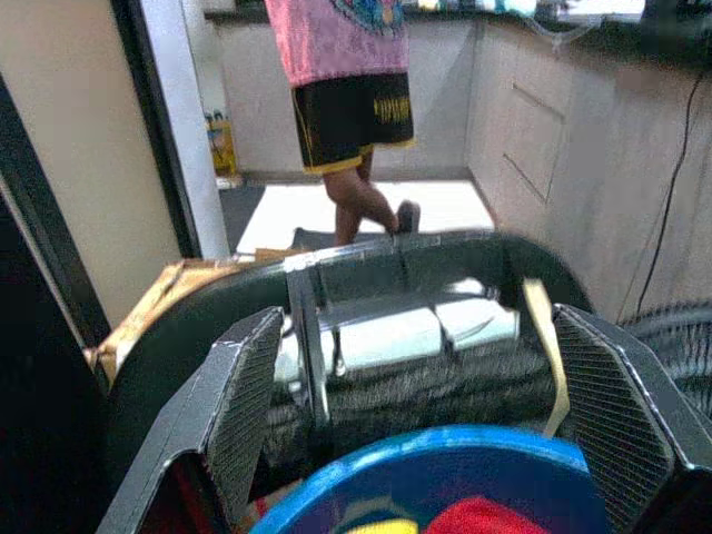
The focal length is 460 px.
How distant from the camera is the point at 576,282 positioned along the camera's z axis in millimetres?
389

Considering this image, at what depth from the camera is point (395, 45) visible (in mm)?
1112

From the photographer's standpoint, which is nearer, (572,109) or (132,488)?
(132,488)

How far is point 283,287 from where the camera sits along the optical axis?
342 millimetres

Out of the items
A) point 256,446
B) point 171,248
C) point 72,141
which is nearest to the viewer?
point 256,446

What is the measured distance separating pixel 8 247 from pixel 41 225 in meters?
0.505

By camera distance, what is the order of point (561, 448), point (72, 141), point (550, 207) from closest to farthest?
point (561, 448) → point (72, 141) → point (550, 207)

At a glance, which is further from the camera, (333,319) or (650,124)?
(650,124)

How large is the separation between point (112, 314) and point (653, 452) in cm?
92.4

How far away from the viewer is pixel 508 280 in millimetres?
370

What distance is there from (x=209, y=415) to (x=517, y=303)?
322mm

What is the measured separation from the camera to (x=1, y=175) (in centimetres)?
59.9

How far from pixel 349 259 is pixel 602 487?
0.935 ft

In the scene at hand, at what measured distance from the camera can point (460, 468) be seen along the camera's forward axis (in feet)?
0.996

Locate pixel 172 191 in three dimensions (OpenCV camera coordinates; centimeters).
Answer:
(-41.2, -16.1, 99.3)

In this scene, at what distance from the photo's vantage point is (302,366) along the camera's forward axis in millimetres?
302

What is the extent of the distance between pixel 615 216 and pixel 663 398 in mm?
1026

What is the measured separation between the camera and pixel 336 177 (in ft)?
3.870

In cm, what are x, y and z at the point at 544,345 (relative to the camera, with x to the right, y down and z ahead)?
(13.3, 5.8, 32.9)

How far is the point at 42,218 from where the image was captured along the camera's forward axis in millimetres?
673

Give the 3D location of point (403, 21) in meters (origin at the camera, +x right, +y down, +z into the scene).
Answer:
(0.105, -0.602, 1.116)
